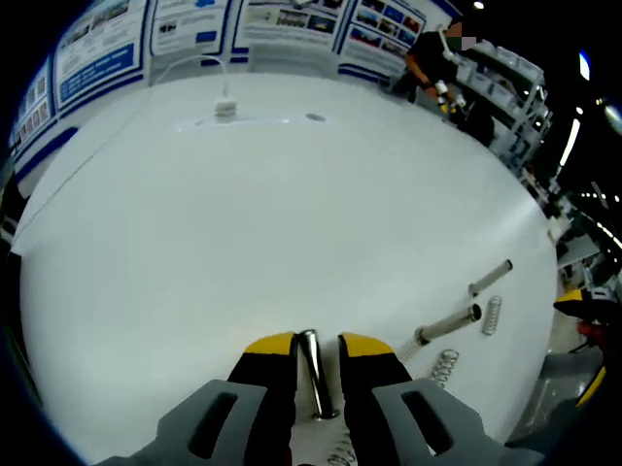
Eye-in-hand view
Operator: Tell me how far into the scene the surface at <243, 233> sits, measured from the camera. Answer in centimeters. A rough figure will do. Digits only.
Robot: 16
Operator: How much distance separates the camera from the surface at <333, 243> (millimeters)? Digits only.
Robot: 174
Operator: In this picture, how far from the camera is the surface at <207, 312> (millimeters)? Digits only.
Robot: 117
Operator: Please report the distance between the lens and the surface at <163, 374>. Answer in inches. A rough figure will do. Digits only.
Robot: 3
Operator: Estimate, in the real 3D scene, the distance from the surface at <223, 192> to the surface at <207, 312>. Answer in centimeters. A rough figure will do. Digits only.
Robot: 11
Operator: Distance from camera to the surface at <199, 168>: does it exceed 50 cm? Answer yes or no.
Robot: no
